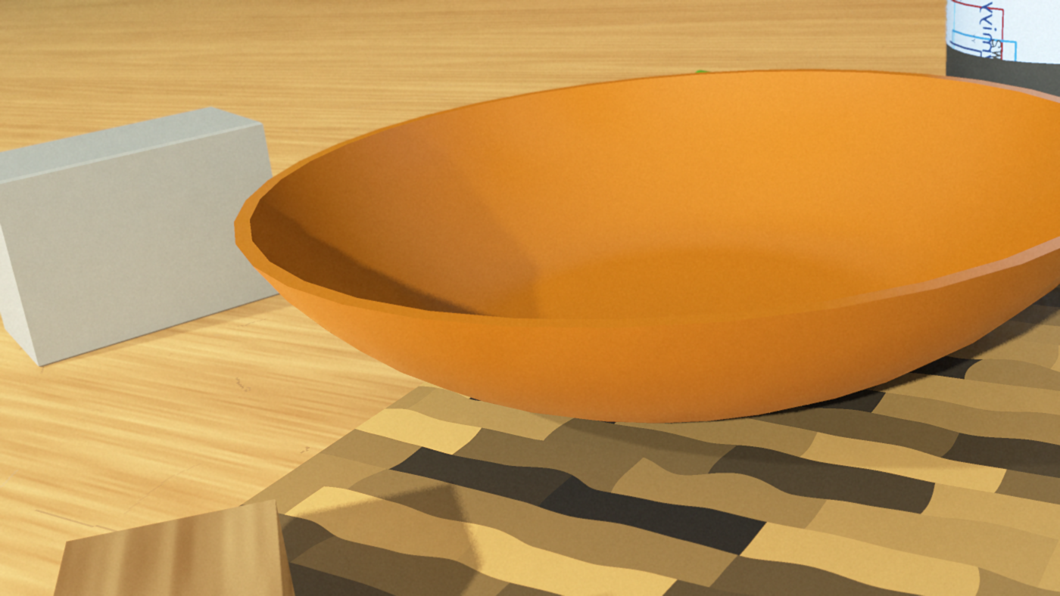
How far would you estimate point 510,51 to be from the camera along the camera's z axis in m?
0.610

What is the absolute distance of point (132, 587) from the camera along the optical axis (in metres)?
0.141

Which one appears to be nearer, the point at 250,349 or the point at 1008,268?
the point at 1008,268

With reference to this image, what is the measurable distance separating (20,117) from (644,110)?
1.235ft

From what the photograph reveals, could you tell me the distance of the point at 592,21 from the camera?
0.674 metres

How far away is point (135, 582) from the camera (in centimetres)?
14.2

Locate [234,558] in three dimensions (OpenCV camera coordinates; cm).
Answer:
(-3.4, 3.0, 14.4)

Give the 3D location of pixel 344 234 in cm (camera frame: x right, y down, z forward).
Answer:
(-4.0, -1.4, 27.0)

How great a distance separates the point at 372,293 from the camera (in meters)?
0.258

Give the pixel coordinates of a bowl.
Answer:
(675, 237)

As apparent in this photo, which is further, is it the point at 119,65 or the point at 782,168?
the point at 119,65

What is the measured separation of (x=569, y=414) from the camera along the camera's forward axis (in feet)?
0.658

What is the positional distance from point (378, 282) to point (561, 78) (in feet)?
0.945

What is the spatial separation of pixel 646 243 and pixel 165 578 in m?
0.179

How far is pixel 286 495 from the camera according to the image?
210 mm

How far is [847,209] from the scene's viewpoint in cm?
28.8

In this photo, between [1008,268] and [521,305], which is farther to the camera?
[521,305]

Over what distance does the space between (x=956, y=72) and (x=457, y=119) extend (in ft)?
0.407
